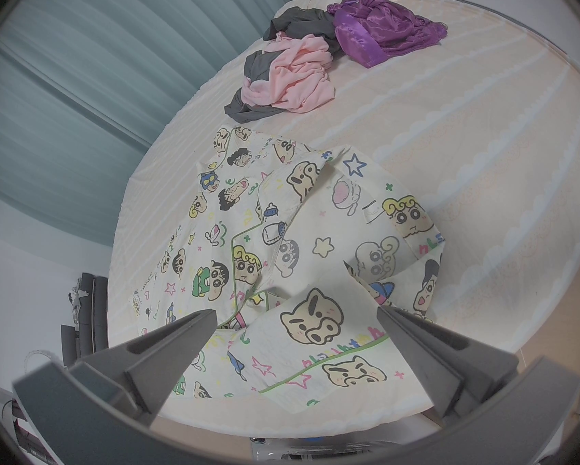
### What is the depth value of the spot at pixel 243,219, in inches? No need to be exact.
The spot at pixel 243,219 sits about 10 in away.

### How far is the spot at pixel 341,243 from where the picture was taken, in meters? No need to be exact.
I'd say 0.18 m.

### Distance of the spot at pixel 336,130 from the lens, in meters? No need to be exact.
Somewhere near 0.22 m.

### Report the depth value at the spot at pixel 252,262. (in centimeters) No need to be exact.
Maybe 21 cm.

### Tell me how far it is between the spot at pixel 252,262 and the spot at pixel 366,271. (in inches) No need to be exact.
My estimate is 5 in.

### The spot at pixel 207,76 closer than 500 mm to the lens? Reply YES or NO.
NO

